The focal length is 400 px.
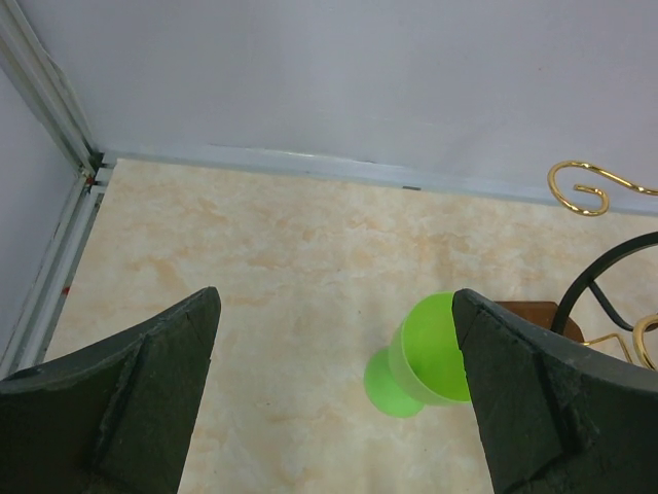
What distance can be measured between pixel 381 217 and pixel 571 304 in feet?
0.80

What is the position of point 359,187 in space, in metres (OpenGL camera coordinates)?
(0.035, 0.083, -0.562)

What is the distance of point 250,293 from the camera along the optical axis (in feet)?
1.54

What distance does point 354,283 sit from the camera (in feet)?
1.62

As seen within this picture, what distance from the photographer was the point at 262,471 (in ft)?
1.26

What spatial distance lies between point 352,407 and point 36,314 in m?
0.36

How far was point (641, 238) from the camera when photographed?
340mm

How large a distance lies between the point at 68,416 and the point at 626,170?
69.6cm

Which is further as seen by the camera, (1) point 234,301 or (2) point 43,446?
(1) point 234,301

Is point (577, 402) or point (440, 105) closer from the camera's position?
point (577, 402)

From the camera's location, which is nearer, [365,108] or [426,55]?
[426,55]

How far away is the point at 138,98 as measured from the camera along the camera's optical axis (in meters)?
0.49

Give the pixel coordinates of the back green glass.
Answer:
(427,355)

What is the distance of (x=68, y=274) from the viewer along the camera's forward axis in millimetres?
459

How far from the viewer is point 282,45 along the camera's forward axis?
42.3cm

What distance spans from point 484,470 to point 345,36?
0.47 meters

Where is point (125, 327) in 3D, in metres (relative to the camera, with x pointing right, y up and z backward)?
(-0.226, -0.087, -0.432)

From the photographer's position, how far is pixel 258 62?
1.446ft
